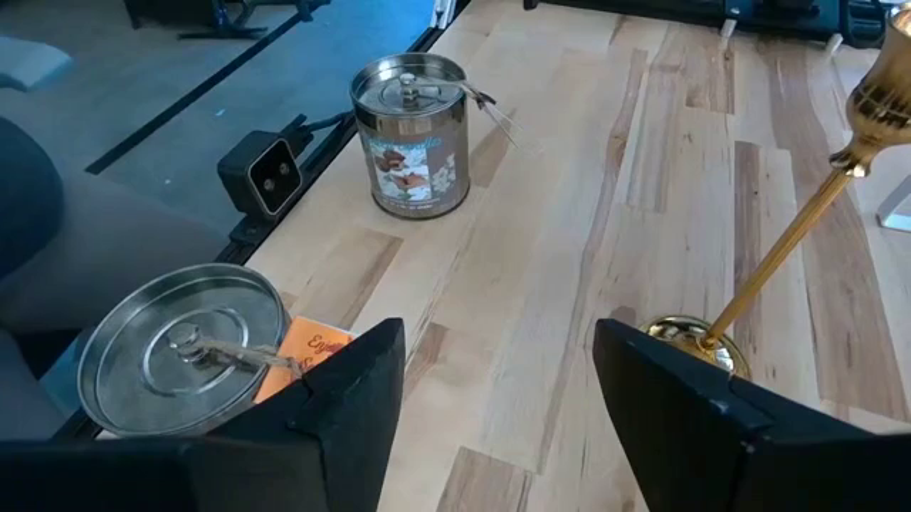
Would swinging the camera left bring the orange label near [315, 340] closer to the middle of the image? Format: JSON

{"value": "yes"}

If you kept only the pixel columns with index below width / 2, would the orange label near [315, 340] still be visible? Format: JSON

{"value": "yes"}

